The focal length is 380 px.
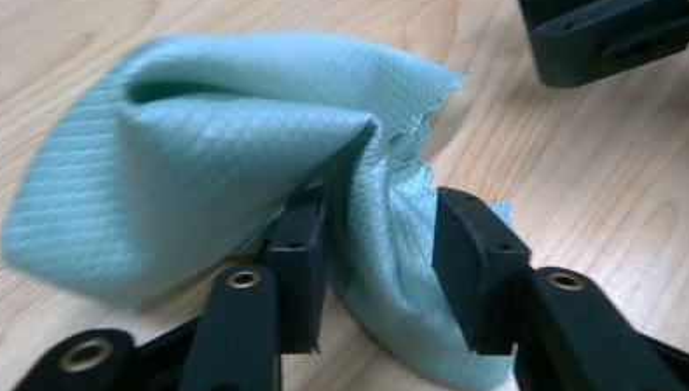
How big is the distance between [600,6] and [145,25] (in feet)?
0.59

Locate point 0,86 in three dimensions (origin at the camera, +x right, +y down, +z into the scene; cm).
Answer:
(-13.5, -4.3, 14.6)

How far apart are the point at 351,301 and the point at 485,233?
5.0 cm

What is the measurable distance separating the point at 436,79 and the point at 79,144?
10.2 cm

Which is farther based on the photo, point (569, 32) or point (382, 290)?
point (569, 32)

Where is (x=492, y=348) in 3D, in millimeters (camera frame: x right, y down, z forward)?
(29, 30, 74)

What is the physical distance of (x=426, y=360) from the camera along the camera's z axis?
0.10 meters

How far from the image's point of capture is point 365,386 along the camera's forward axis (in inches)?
4.10

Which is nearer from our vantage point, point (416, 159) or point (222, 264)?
point (222, 264)

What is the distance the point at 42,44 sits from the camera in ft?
0.52

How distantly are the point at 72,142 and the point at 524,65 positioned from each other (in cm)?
17.4

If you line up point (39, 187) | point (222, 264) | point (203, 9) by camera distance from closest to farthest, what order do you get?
point (39, 187) → point (222, 264) → point (203, 9)

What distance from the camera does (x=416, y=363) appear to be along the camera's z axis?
0.344 feet

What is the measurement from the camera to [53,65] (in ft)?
0.50

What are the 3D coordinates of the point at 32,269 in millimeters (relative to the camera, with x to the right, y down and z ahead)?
(-68, 16, 81)

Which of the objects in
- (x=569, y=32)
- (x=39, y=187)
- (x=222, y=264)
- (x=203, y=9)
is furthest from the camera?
(x=203, y=9)

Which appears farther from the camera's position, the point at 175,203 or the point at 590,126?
the point at 590,126

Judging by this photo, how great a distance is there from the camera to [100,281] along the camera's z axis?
0.325 ft

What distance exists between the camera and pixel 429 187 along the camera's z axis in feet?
0.42

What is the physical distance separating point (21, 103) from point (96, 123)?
3.96 inches

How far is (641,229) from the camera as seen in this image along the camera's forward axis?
0.441ft

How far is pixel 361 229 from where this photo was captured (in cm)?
9.0

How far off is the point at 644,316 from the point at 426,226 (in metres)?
0.08
